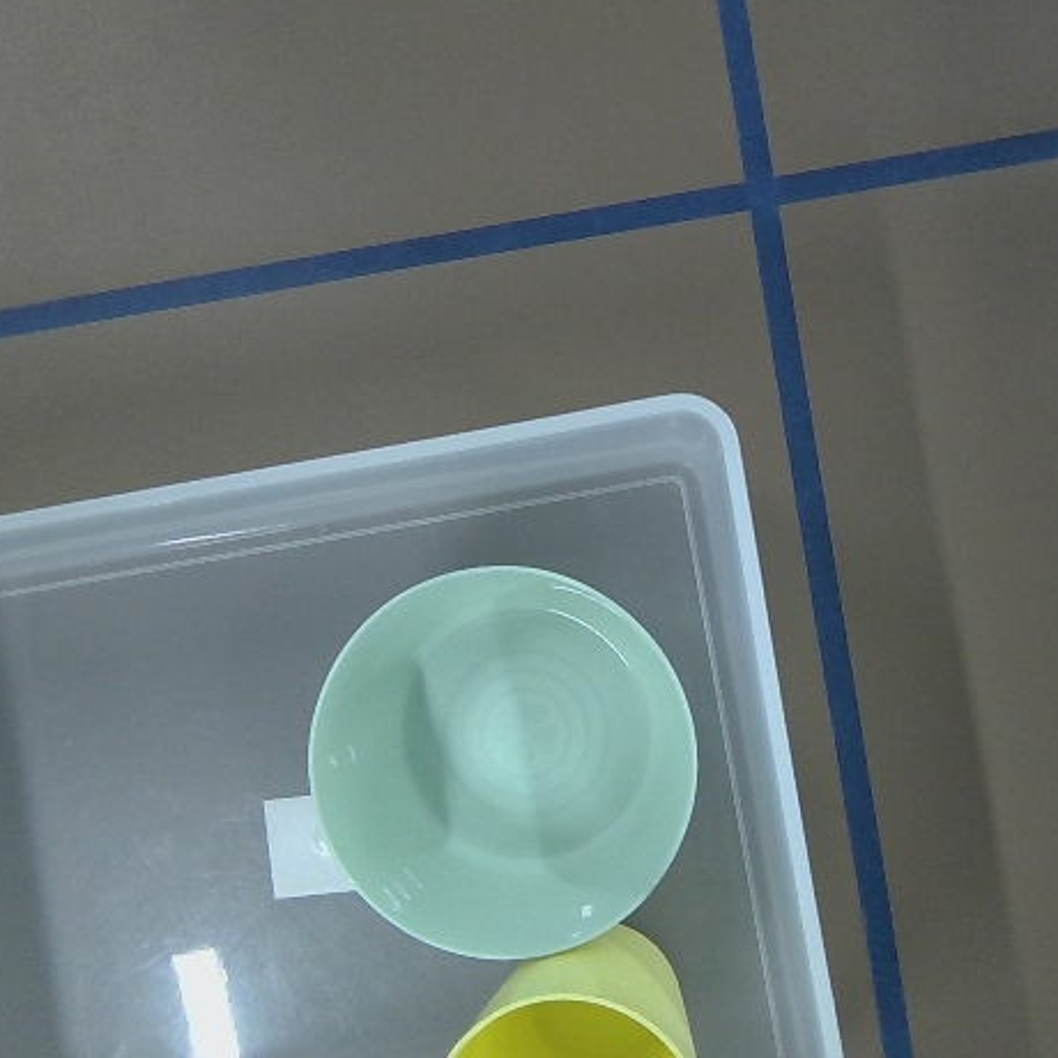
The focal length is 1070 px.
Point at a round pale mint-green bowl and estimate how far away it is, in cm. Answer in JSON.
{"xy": [502, 760], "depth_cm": 37.2}
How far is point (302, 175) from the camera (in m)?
0.38
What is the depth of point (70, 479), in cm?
38.4
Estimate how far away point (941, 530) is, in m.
0.37
